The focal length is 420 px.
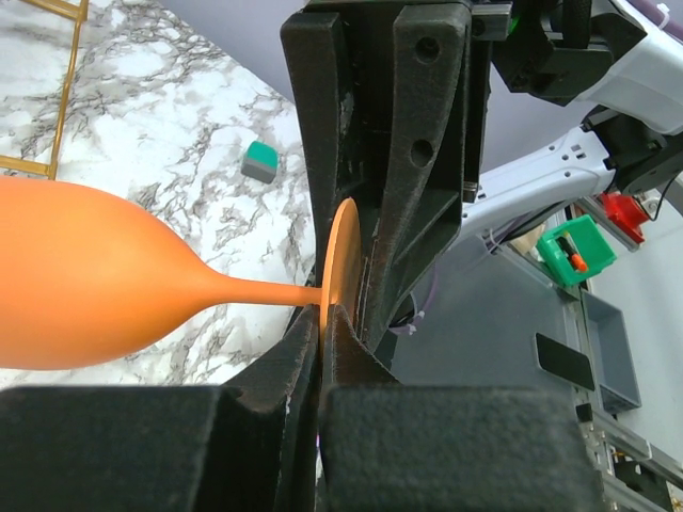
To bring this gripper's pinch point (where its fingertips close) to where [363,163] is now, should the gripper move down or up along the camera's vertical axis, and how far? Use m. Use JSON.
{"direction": "up", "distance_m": 0.059}

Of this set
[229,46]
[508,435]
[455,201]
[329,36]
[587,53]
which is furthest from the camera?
[229,46]

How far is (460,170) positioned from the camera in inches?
6.75

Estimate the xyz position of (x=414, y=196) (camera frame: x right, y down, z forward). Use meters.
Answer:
(0.025, -0.023, 0.151)

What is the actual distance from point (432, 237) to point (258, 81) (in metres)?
0.580

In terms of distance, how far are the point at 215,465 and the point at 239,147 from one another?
585 millimetres

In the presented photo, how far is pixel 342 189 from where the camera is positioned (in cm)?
16.5

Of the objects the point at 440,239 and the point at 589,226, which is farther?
the point at 589,226

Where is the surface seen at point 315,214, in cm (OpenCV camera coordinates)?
(-1.2, -1.8, 16.7)

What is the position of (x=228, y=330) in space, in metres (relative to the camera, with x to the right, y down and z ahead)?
(-0.122, 0.072, 0.440)

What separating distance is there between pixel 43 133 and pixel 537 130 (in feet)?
2.278

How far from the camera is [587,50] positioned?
0.712 feet

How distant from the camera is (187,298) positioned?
0.503ft

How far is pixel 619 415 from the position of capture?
2.242 meters

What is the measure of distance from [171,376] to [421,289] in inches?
14.95

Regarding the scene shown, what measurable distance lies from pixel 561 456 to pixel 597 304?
287.0 centimetres

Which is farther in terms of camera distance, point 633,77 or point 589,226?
point 589,226

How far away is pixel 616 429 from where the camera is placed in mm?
719

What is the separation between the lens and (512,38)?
0.228 metres

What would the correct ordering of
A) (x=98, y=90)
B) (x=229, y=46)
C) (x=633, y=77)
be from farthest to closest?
1. (x=229, y=46)
2. (x=98, y=90)
3. (x=633, y=77)

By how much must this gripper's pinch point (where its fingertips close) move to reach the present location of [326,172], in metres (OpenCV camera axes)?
(-0.001, -0.053, 0.012)

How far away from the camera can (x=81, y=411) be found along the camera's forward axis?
1.27 inches

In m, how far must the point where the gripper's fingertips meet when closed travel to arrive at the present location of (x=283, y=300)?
0.019

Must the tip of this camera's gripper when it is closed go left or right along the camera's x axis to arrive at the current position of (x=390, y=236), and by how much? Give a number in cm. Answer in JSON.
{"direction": "right", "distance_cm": 2.4}

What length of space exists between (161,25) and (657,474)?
1.122 meters

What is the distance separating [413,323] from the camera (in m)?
0.587
